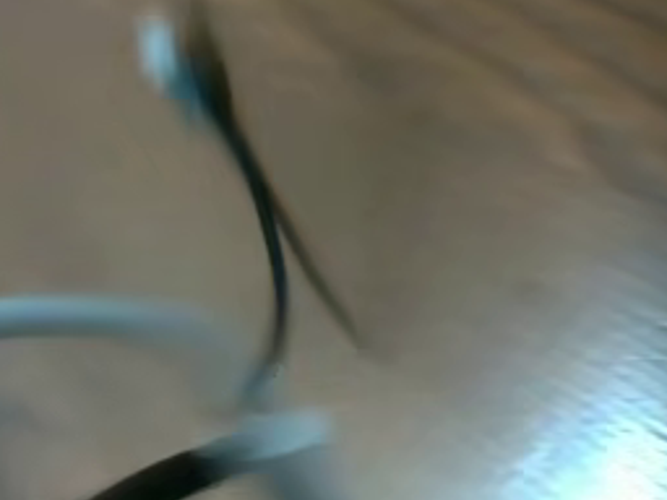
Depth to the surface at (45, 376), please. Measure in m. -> 0.387 metres
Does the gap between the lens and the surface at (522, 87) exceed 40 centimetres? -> no
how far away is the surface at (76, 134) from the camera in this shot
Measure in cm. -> 35.8 centimetres
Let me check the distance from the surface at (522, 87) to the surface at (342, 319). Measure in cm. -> 9.2 centimetres
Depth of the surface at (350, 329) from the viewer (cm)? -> 26.3 centimetres
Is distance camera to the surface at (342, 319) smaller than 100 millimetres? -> no
